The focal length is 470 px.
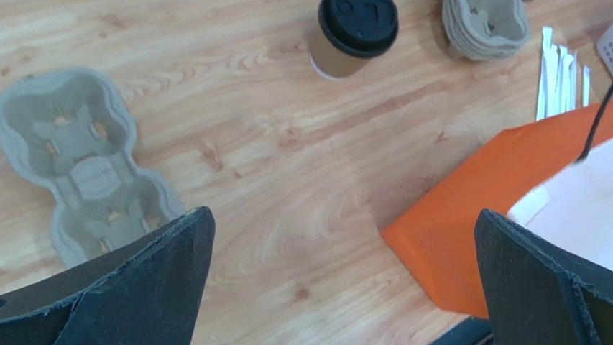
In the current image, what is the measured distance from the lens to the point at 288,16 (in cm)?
57.4

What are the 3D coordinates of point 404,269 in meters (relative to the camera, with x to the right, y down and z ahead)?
(0.112, 0.110, 0.526)

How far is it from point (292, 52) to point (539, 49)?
390 mm

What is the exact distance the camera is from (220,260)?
0.478 m

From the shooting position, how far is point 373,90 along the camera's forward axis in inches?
22.73

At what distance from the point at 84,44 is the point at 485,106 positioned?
19.32 inches

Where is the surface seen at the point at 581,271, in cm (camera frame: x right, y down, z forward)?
(5.6, 2.0, 9.1)

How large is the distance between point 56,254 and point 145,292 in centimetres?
39.2

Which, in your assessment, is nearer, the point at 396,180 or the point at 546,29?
the point at 396,180

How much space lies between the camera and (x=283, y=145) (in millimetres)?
527

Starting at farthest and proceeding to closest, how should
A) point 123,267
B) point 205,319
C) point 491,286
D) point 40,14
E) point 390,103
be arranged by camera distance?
point 390,103 > point 40,14 > point 205,319 > point 491,286 > point 123,267

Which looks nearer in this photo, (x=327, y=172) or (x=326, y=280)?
(x=326, y=280)

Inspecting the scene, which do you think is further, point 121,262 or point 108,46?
point 108,46

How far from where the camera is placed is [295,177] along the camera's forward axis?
52.1 cm

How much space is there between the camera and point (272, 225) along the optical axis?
0.501 m

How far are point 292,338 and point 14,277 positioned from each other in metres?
0.257

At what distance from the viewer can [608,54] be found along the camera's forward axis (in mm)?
685

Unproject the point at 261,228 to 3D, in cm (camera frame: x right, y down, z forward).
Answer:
(-4.6, 5.8, 49.7)

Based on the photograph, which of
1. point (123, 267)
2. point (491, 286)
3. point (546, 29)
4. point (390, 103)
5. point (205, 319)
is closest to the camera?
point (123, 267)

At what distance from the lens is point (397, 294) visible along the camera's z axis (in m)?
0.516

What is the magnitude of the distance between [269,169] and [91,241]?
184 mm

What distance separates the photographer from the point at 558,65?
66.9 cm

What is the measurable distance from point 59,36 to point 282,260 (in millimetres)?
325
